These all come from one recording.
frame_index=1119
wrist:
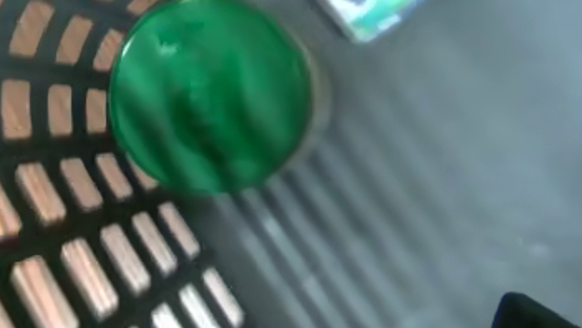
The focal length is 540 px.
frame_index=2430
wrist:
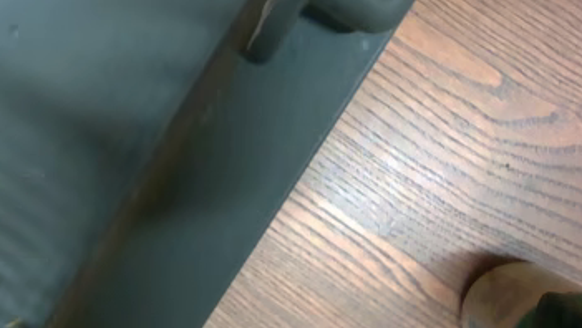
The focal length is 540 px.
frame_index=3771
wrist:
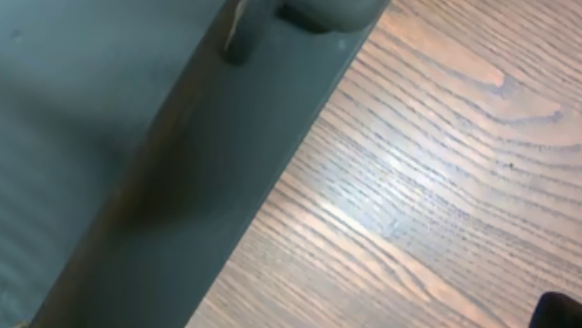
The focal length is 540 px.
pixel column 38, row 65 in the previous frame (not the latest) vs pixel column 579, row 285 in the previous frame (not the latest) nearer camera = pixel column 38, row 65 in the previous frame (not the latest)
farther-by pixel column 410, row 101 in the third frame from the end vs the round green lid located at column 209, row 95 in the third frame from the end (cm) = 7
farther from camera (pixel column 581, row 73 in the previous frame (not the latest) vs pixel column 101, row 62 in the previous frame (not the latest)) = pixel column 581, row 73 in the previous frame (not the latest)
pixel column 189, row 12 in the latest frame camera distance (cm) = 31
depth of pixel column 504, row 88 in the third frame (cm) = 34
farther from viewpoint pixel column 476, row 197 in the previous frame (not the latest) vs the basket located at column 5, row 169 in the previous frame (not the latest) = pixel column 476, row 197 in the previous frame (not the latest)
